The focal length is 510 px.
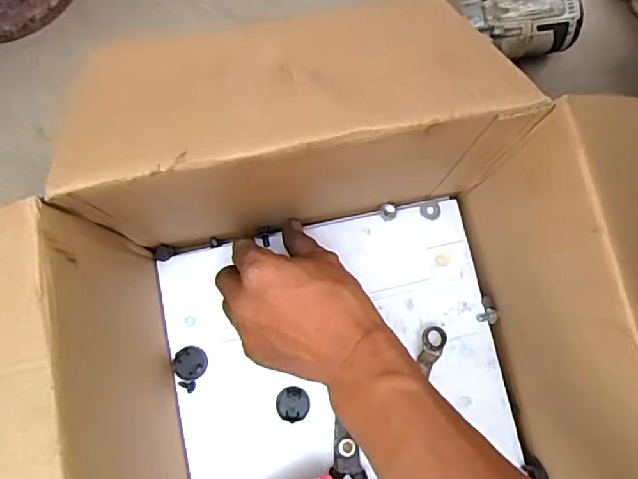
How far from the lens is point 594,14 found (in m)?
0.492

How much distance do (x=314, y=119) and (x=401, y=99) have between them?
0.163 feet

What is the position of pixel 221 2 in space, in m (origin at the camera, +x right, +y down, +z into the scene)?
(-0.098, -0.240, 0.517)

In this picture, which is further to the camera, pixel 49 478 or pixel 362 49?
pixel 362 49

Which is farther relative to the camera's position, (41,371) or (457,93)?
(457,93)

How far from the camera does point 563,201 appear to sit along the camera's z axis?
289mm

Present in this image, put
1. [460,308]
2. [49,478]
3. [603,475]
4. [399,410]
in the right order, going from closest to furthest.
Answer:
[49,478]
[399,410]
[603,475]
[460,308]

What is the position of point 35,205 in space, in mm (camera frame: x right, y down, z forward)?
(-143, -17, 258)

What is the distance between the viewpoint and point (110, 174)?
0.862 ft

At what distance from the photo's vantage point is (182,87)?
30.7 cm

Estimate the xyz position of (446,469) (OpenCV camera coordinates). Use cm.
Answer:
(6.2, 11.3, 24.9)

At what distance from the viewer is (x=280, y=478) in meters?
0.406

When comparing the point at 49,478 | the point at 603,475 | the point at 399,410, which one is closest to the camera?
the point at 49,478

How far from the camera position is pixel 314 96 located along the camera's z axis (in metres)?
0.288

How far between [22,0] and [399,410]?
1.711 feet

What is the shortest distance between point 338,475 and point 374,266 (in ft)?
0.548

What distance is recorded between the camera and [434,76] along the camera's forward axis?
0.953 ft

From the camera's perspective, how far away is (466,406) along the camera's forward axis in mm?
411

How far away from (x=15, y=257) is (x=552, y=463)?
0.371 metres

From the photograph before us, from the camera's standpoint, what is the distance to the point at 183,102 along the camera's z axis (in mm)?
297

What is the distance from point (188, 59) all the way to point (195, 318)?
20.4 cm

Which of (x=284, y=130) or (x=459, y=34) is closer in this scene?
(x=284, y=130)

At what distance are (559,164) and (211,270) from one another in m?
0.274
